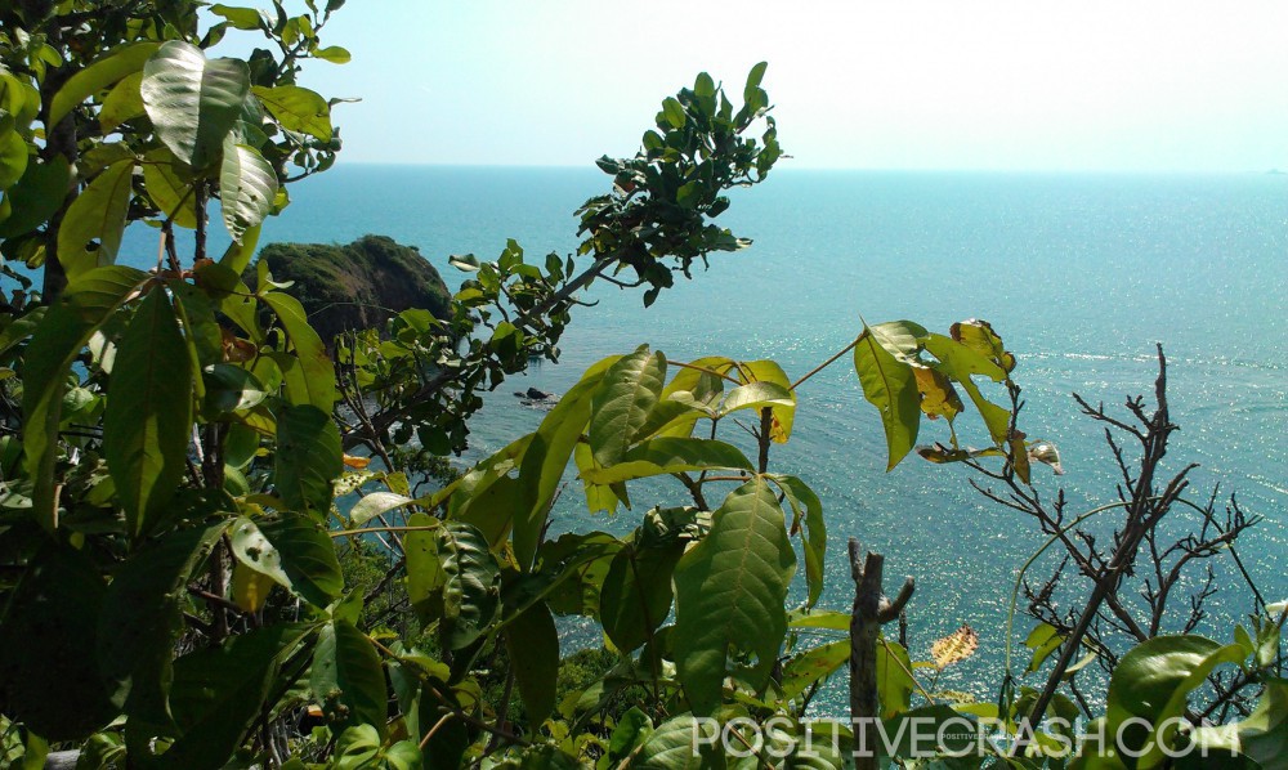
the sunlit leaf at x=733, y=594_width - 6.4 centimeters.
the sunlit leaf at x=733, y=594 z distance from camera - 57.2 centimeters.
the large green leaf at x=56, y=367 distance to camera - 62.2 centimeters.
max dimension of the sunlit leaf at x=733, y=594 - 13.7 centimeters.
